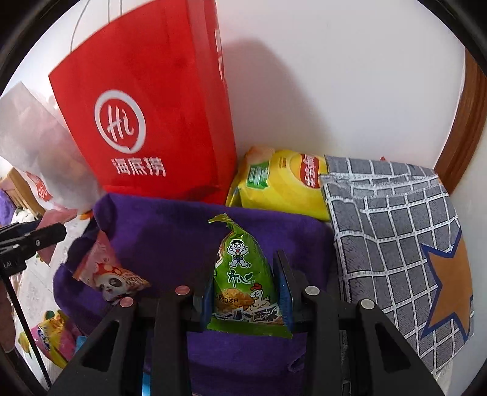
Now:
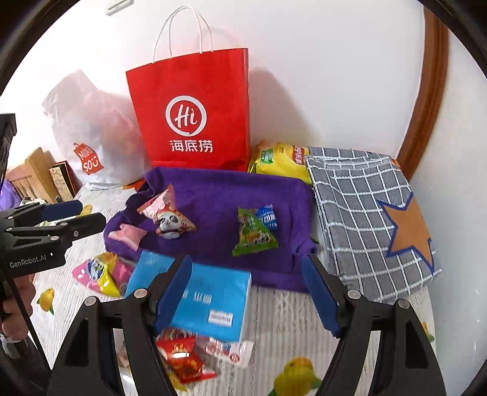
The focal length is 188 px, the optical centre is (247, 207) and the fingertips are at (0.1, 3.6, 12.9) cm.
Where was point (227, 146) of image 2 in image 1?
[185, 166]
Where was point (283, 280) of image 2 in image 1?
out of view
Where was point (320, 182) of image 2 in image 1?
[347, 232]
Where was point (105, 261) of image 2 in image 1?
[50, 332]
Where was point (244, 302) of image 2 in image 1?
out of view
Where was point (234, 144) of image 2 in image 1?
[196, 162]
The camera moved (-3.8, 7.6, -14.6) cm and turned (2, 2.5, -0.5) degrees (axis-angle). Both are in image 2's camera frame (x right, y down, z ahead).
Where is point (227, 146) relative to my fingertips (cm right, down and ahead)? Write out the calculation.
Same point in image 1: (185, 166)
Lens distortion: small
Without the rotation = (185, 166) rotated by (-2, -2.5, 0.5) degrees = (177, 172)
Disparity in x = 177 - 227 = -50 px
Pixels from centre = 177 - 247 = -70 px
Depth = (focal length × move right - pixels from centre × move ahead) / disparity = (188 × (-3.8) - (-70) × (-14.6)) / (-50) = (-714.4 - 1022) / (-50) = -1736.4 / (-50) = 34.7 cm
Right of the camera ≈ -3.8 cm
Down from the camera ≈ -11.6 cm
From the fingertips = (right, down, depth) - fingertips = (-3.8, -11.6, 34.7) - (0.1, 3.6, 12.9) = (-3.9, -15.2, 21.8) cm
Between the fingers? no
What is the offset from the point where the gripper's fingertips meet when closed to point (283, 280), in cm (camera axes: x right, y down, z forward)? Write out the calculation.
Same point in image 1: out of view, so can't triangulate
Estimated depth ≈ 23.1 cm
Right of the camera ≈ 4.7 cm
Down from the camera ≈ 9.6 cm
From the fingertips = (right, down, depth) - fingertips = (4.7, 9.6, 23.1) - (0.1, 3.6, 12.9) = (4.6, 6.0, 10.2) cm
Between the fingers? no
